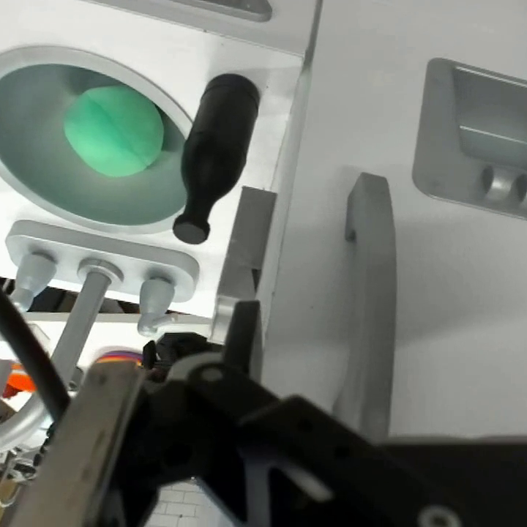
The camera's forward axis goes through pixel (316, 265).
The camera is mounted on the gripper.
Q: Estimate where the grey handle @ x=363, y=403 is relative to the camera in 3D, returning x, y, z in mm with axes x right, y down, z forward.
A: 16, 43, 165
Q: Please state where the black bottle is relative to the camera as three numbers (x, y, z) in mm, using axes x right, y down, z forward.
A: -46, -81, 291
